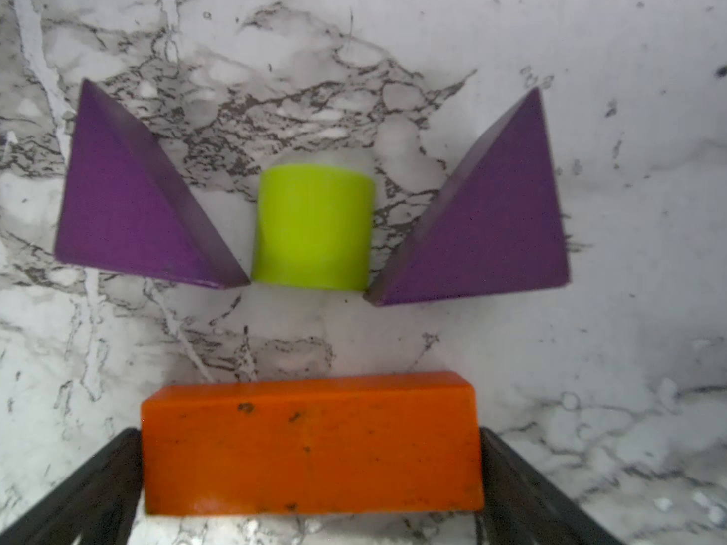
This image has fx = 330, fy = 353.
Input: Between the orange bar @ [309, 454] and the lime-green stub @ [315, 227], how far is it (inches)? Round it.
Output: 2
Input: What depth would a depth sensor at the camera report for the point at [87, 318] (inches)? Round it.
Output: 4
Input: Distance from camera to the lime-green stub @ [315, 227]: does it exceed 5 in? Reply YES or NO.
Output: NO
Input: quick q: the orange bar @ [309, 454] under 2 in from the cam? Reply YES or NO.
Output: NO
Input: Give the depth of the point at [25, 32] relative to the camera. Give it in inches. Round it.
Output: 4
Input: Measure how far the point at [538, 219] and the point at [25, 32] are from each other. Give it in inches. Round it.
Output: 6
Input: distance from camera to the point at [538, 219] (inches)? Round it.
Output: 3
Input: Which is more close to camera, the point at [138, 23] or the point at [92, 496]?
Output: point at [92, 496]
